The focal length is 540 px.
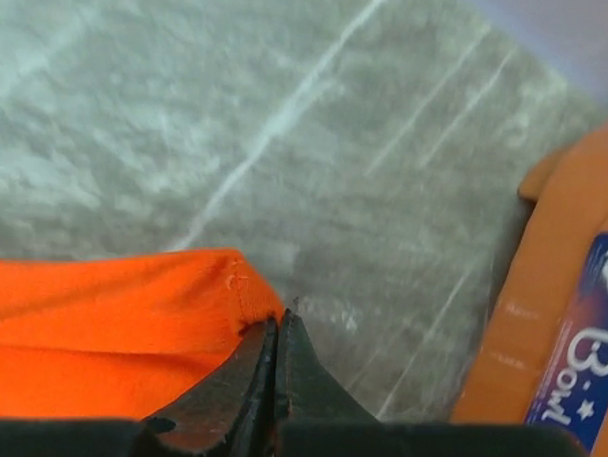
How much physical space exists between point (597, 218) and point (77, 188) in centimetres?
18.6

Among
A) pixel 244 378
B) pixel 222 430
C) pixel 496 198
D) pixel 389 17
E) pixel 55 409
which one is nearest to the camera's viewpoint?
pixel 222 430

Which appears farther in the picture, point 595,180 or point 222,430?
point 595,180

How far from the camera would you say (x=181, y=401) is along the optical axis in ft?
0.281

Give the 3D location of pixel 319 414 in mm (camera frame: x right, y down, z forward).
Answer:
(2, 28, 80)

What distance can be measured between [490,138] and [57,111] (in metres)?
0.182

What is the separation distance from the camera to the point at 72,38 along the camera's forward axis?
0.606 ft

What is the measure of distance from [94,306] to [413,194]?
138 millimetres

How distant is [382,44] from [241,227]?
0.316 ft

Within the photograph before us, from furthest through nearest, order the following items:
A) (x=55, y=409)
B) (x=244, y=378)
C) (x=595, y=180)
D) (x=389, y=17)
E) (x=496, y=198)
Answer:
(x=496, y=198) → (x=389, y=17) → (x=595, y=180) → (x=55, y=409) → (x=244, y=378)

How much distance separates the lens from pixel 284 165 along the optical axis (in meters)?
0.214

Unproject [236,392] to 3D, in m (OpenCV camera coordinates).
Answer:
(-0.011, 0.028, 0.089)

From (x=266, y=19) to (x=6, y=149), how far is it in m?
0.105

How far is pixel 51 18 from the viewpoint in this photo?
0.182m

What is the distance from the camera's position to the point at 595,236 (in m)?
0.192

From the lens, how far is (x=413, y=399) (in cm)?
24.1

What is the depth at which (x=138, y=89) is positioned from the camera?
0.193m

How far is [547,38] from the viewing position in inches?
9.86

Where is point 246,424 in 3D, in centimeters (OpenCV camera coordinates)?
(-0.8, 2.9, 7.7)

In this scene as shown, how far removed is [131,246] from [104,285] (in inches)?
0.68

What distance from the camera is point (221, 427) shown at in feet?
0.239

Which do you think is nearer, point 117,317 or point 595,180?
point 117,317

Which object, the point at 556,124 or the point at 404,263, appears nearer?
the point at 404,263
